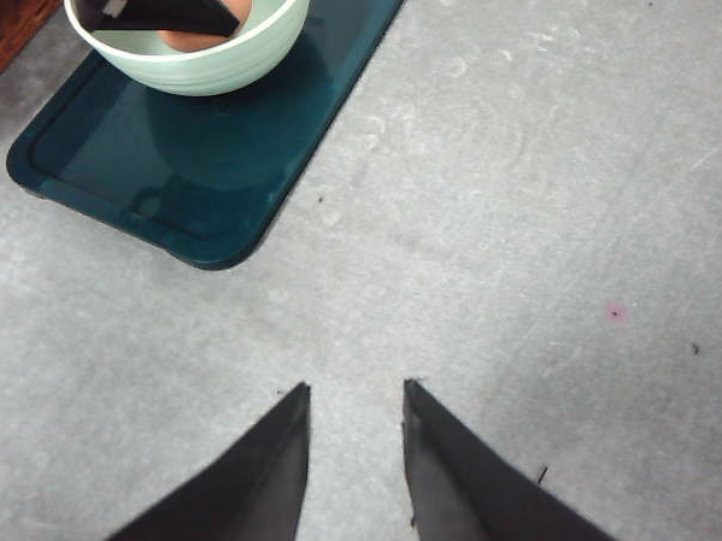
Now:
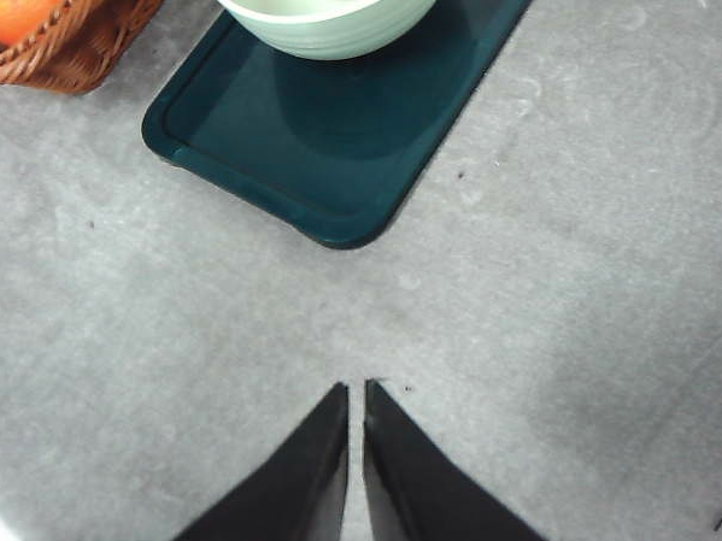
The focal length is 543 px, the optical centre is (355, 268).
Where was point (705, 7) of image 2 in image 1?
[510, 60]
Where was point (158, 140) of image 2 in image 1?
[24, 173]
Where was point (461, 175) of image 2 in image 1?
[321, 199]
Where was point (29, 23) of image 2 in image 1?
out of view
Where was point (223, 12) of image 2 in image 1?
[92, 52]
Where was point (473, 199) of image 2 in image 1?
[332, 220]
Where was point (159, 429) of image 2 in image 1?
[30, 459]
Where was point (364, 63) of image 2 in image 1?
[230, 101]
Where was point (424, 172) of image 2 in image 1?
[288, 198]
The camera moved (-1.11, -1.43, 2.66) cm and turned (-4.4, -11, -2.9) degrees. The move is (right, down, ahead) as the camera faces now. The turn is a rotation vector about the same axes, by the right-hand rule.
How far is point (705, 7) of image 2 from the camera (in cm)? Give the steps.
Same point in image 1: (510, 60)
Lens distortion: small
With the camera's turn undone = (510, 60) rotated by (4.4, 11, 2.9) degrees = (652, 3)
Disparity in x = 652 - 705 = -53 px
Pixels from centre = 652 - 355 = 297 px
Depth = (focal length · move right - pixels from centre · move ahead) / disparity = (543 · (-1.11) - 297 · 2.66) / (-53) = (-602.73 - 790.02) / (-53) = -1392.75 / (-53) = 26.3 cm
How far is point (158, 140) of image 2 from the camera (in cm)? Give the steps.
Same point in image 1: (24, 173)
Lens distortion: small
With the camera's turn undone = (24, 173) rotated by (4.4, 11, 2.9) degrees = (155, 127)
Disparity in y = 127 - 140 = -13 px
Pixels from centre = 127 - 268 = -141 px
Depth = (focal length · move down - pixels from centre · move ahead) / disparity = (543 · (-1.43) - (-141) · 2.66) / (-13) = (-776.49 - (-375.06)) / (-13) = -401.43 / (-13) = 30.9 cm
